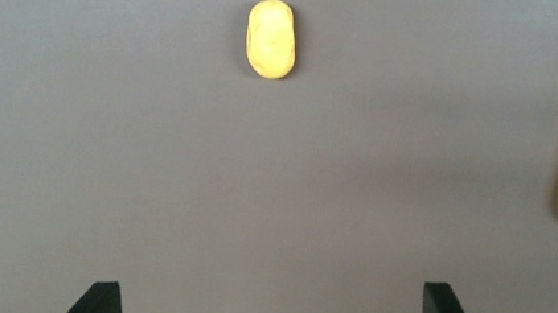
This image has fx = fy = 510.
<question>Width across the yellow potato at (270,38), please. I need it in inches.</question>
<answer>Probably around 2.2 inches.</answer>
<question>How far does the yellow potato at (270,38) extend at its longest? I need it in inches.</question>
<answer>That's around 3.6 inches.</answer>
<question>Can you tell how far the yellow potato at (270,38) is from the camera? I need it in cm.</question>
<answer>That's 58.5 centimeters.</answer>
